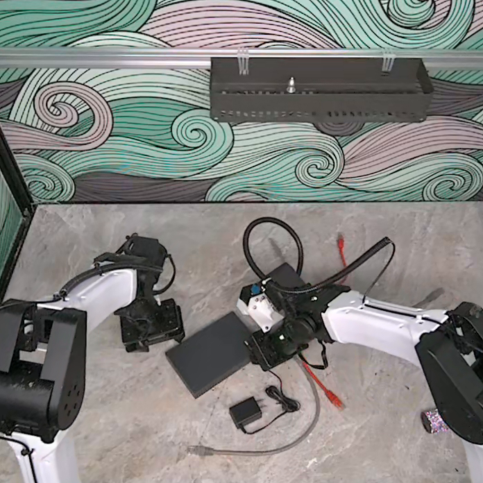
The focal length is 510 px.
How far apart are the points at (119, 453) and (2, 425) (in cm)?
37.1
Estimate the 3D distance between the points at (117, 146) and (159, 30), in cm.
30.7
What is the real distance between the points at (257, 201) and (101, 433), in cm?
65.7
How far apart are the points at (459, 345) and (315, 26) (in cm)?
65.9
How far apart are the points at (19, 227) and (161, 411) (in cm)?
65.2
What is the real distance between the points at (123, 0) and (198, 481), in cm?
85.0
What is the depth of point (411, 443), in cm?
87.3
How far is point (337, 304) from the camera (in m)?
0.705
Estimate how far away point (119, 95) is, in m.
1.074
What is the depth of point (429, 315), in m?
0.587
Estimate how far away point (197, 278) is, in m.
1.100
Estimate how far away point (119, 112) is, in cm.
108.6
